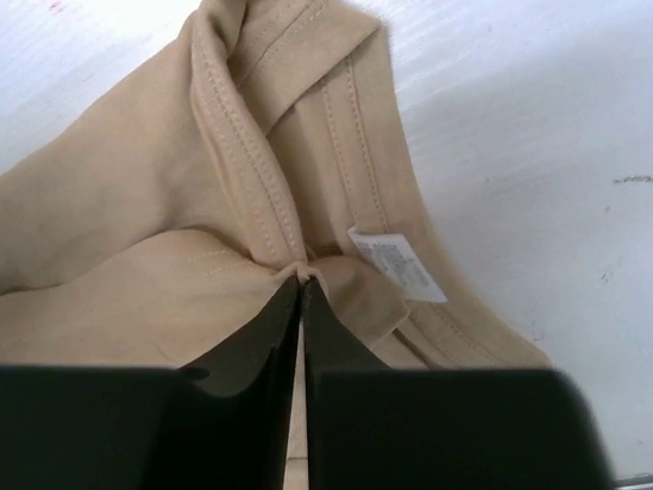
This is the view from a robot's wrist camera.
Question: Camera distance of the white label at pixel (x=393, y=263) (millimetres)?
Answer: 158

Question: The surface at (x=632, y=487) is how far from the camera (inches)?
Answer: 8.5

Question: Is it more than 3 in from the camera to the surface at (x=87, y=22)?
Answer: Yes

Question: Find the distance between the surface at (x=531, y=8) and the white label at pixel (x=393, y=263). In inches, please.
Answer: 3.4

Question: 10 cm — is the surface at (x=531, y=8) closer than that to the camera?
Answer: No

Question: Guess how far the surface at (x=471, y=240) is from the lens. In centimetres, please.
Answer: 17.0

